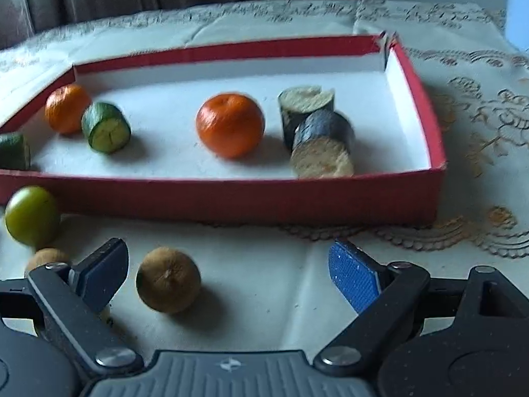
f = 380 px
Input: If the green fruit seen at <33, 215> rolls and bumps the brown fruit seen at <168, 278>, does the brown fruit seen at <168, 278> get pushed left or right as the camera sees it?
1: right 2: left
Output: 1
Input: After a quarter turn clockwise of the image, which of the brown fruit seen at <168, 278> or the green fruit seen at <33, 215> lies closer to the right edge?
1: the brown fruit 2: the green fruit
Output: 2
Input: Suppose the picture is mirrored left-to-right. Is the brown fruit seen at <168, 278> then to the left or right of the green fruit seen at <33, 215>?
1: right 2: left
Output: 2
